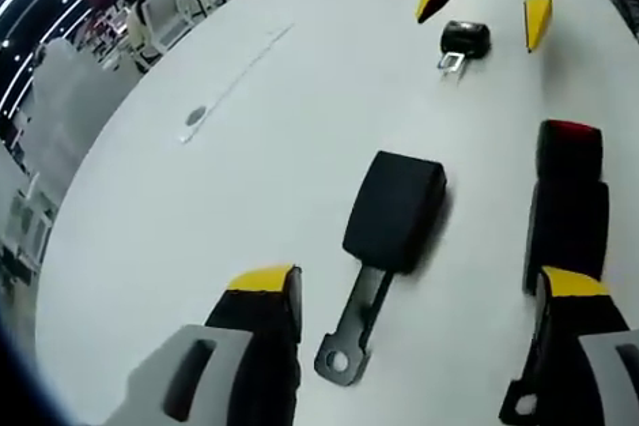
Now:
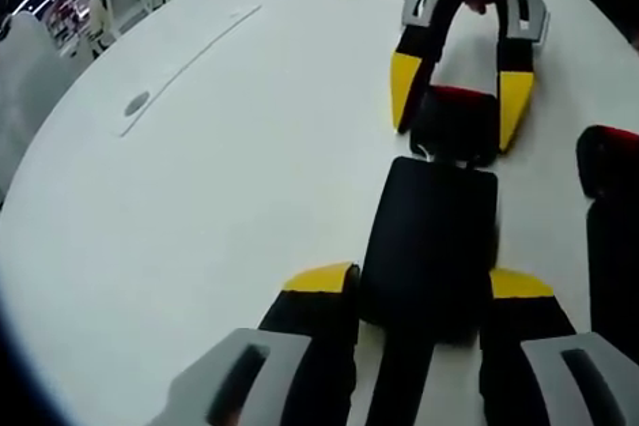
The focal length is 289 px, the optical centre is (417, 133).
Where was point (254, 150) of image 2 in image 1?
[300, 140]
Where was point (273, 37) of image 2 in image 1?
[310, 48]
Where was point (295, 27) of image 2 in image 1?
[328, 38]
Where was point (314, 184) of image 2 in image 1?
[342, 162]
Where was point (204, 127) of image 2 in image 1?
[260, 126]
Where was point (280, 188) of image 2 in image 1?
[318, 166]
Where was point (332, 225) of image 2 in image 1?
[352, 188]
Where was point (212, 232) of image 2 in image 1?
[270, 199]
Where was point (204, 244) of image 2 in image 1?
[263, 207]
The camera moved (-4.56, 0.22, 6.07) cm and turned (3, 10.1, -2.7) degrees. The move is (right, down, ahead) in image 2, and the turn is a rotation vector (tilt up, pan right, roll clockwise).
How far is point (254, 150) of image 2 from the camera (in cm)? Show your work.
Same point in image 1: (300, 140)
Lens distortion: too large to triangulate
Depth ≈ 18.1 cm
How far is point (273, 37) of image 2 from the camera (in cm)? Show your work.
Same point in image 1: (310, 48)
Lens distortion: too large to triangulate
Depth ≈ 30.7 cm
